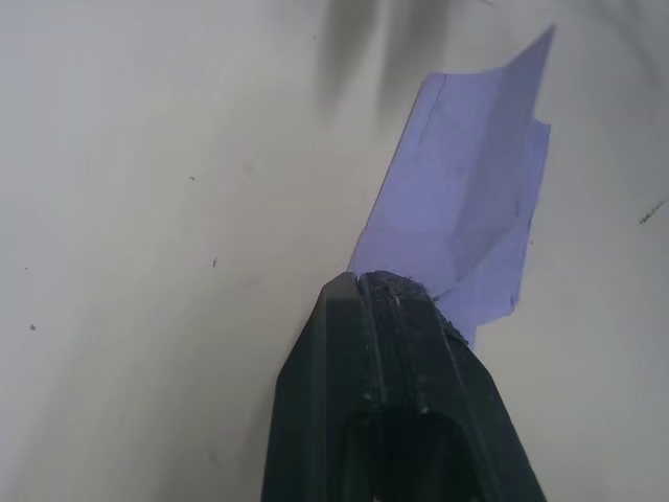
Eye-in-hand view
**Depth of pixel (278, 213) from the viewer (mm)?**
Maybe 111 mm.

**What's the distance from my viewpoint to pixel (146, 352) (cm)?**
Approximately 9.3 cm.

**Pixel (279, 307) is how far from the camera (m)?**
That's 0.100 m.

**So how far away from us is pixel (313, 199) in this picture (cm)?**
About 11.4 cm.

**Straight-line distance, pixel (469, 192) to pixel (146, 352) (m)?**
Somewhere around 0.089 m.

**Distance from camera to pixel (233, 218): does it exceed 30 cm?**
no

